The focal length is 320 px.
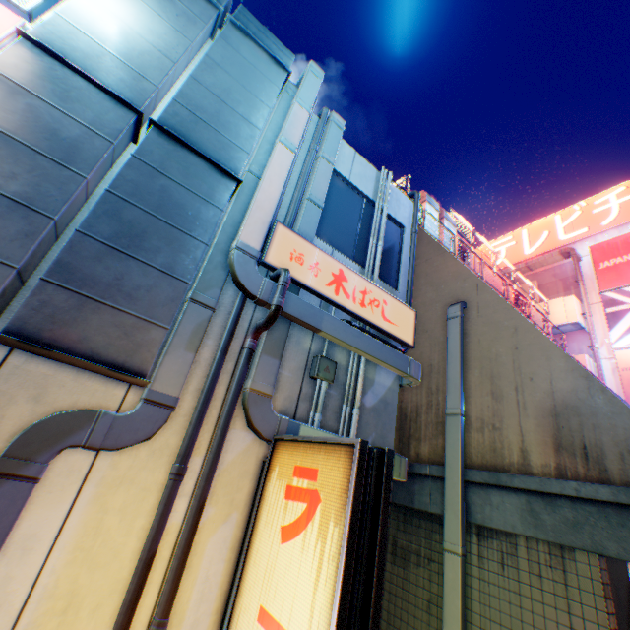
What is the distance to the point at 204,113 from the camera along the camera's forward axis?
12.4ft

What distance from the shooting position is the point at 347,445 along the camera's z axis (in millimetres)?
2447

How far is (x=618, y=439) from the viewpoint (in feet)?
13.5

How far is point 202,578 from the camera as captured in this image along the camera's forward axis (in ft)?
9.58

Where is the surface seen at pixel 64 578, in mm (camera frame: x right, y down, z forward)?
(-1918, 2016, 2412)

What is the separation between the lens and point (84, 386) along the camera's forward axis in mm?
2793

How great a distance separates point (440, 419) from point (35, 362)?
626cm

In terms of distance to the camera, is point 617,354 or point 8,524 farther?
point 617,354

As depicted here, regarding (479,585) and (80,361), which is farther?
(479,585)

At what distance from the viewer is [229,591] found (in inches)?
119

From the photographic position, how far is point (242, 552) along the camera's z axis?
3.12 meters

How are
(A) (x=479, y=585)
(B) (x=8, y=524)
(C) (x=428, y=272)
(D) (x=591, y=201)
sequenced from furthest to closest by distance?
(D) (x=591, y=201) > (C) (x=428, y=272) > (A) (x=479, y=585) > (B) (x=8, y=524)

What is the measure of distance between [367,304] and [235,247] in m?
2.17

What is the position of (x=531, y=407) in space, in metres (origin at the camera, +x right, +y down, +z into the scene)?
(3.48, 1.48, 5.07)

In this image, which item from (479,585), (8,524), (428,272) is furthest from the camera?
(428,272)

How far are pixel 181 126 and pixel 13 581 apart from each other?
4286 millimetres

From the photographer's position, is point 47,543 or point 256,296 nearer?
point 47,543

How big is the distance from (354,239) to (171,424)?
4.07 meters

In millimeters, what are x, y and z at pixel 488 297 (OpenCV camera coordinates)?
(3615, -358, 6555)

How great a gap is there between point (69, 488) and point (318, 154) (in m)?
5.39

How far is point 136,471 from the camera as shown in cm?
285

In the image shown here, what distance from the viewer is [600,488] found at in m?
3.96

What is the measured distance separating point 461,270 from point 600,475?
182 inches
